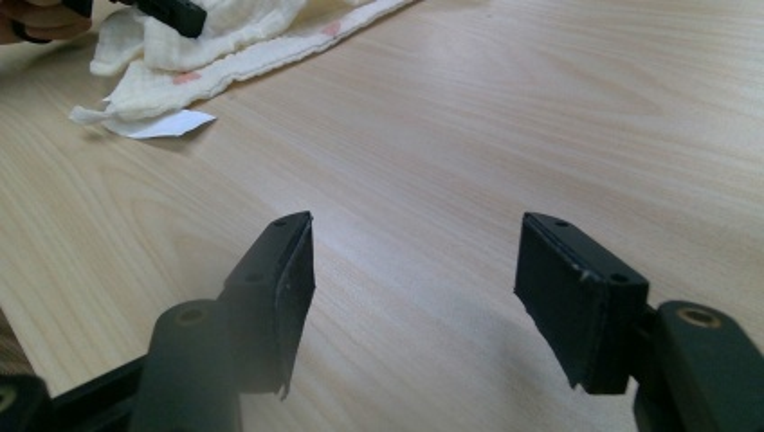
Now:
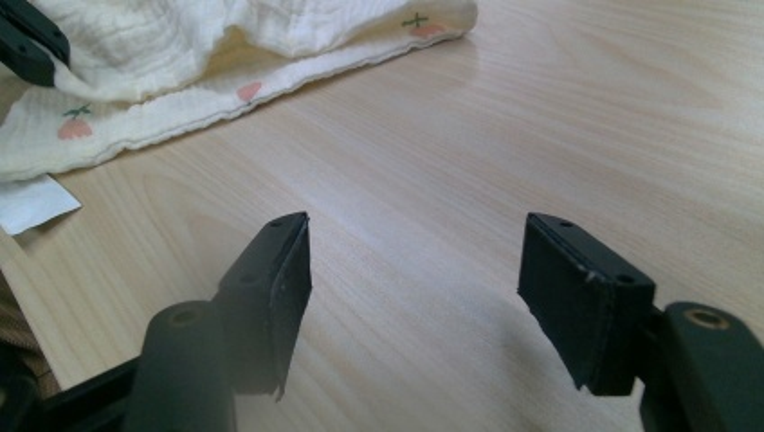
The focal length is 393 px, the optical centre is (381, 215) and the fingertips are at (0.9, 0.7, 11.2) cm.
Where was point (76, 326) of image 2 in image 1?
[66, 344]
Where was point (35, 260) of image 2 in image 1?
[27, 283]
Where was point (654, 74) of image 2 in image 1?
[603, 86]
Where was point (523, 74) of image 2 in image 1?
[483, 91]
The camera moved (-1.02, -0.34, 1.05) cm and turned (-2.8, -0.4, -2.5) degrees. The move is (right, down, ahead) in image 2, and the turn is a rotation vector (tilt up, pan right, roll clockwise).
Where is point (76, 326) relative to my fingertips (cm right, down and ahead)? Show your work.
Same point in image 1: (66, 344)
Lens distortion: small
With the camera's turn undone = (66, 344) rotated by (2.8, 0.4, 2.5) degrees = (70, 309)
Disparity in y = 309 - 326 = -17 px
Pixels from centre = 309 - 215 = 94 px
Depth = (focal length * move down - pixels from centre * move ahead) / disparity = (393 * (-0.34) - 94 * 1.05) / (-17) = (-133.62 - 98.7) / (-17) = -232.32 / (-17) = 13.7 cm
Right of the camera = (x - centre x) * depth / focal length = (76 - 381) * 13.7 / 393 = -10.6 cm
Down from the camera = (y - centre y) * depth / focal length = (326 - 215) * 13.7 / 393 = 3.9 cm
From the fingertips = (right, down, depth) - fingertips = (-10.6, 3.9, 13.7) - (0.9, 0.7, 11.2) = (-11.5, 3.2, 2.5) cm
Between the fingers? no
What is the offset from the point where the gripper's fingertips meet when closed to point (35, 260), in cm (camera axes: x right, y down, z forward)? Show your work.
Same point in image 1: (27, 283)
Lens distortion: small, but the point shifts too little to triangulate reliably
Depth by eye ~ 16.9 cm
Right of the camera ~ -15.1 cm
Down from the camera ~ 1.9 cm
From the fingertips = (right, down, depth) - fingertips = (-15.1, 1.9, 16.9) - (0.9, 0.7, 11.2) = (-16.0, 1.2, 5.7) cm
Between the fingers? no
